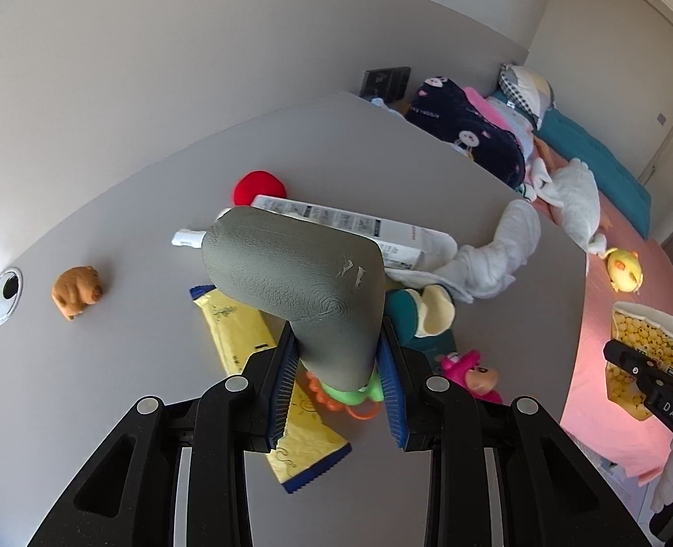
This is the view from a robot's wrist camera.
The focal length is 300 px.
Q: Estimate the real-world distance between point (443,292) and point (210,90).
A: roughly 320mm
Q: Estimate the real-world distance between point (106,205) and point (381,183).
A: roughly 302mm
Q: Estimate the real-world distance between point (243,289) and point (577,181).
A: roughly 1239mm
